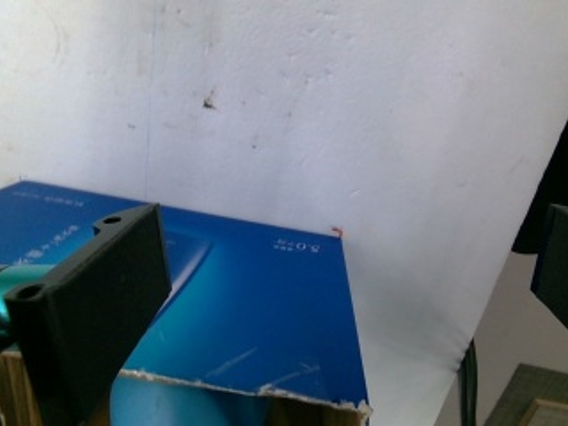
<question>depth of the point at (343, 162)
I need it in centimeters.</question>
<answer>28.5 cm</answer>
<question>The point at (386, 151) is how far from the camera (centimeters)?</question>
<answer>28.1 cm</answer>
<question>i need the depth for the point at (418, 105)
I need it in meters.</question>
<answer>0.268 m</answer>
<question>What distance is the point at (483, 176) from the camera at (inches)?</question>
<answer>11.2 in</answer>
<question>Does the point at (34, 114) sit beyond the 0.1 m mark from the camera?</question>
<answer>yes</answer>
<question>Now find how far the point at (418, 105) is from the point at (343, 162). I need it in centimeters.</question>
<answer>6.7 cm</answer>
